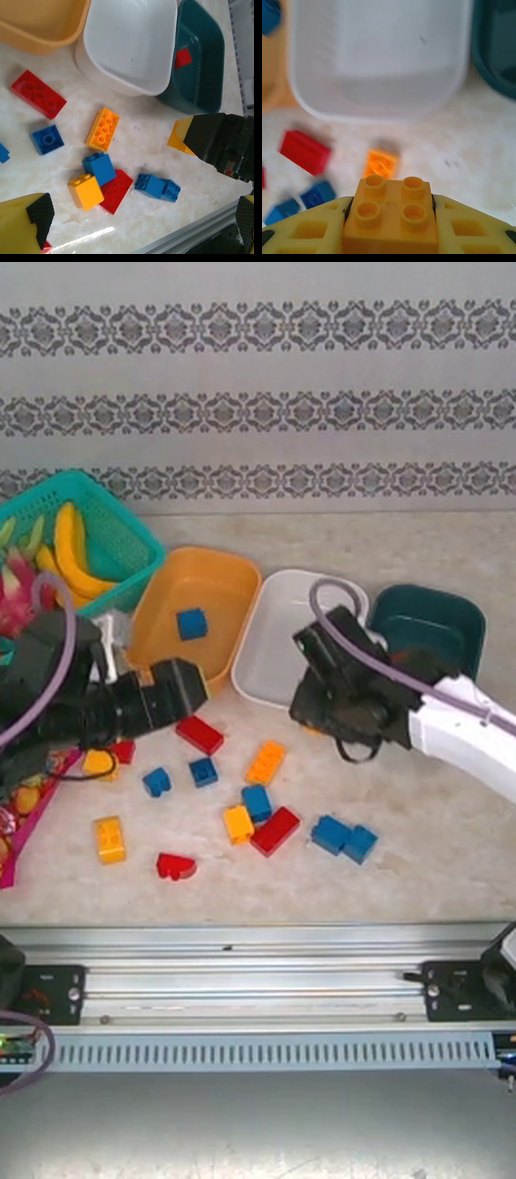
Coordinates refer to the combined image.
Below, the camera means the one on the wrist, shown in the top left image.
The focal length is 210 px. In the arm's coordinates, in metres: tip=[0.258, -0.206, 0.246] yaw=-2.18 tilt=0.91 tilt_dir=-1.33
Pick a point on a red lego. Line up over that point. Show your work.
Red lego: at (183, 57)
Spot straight below the gripper: (27, 179)
Error right in the picture ≈ 0.270 m
Error up in the picture ≈ 0.253 m
Picture right, in the arm's axes = (cos(yaw), sin(yaw)) = (cos(-2.18), sin(-2.18)) = (-0.572, -0.820)
Picture up, in the arm's axes = (-sin(yaw), cos(yaw)) = (0.820, -0.572)
Move = error right * picture right + error up * picture up = 0.270 * (-0.572, -0.820) + 0.253 * (0.820, -0.572) = (0.053, -0.366) m
Goal = tip + move = (0.258, -0.206) + (0.053, -0.366) = (0.311, -0.572) m
Distance to move = sqrt(0.053^2 + (-0.366)^2) = 0.370 m
Already lined up (within 0.02 m)? 0.370 >= 0.02, so no
